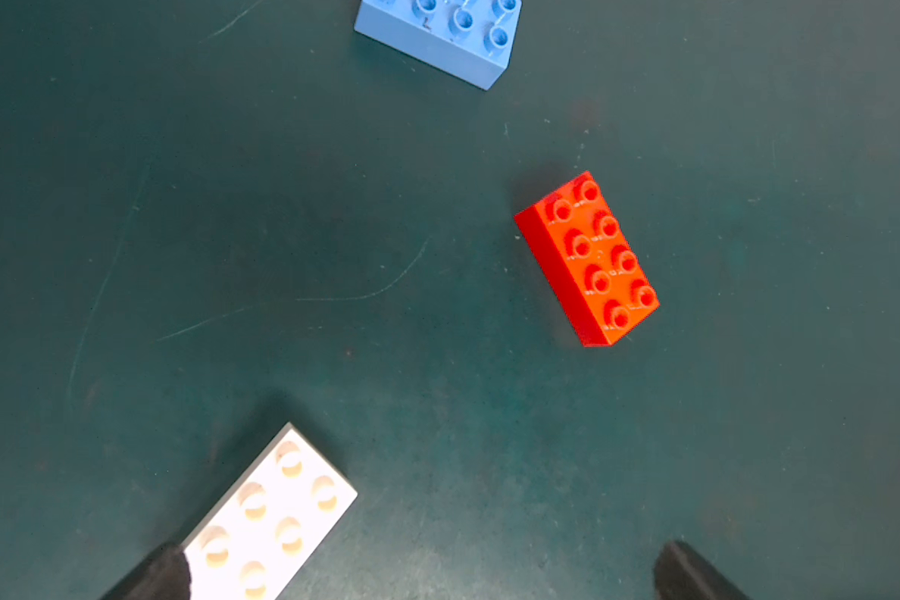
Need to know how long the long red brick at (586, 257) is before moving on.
About 6.1 centimeters.
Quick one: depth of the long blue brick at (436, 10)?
About 19.9 centimeters.
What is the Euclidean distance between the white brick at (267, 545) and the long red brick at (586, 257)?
About 15.3 centimeters.
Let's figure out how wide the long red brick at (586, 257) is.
About 3.5 centimeters.
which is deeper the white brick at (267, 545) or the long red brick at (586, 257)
The long red brick.
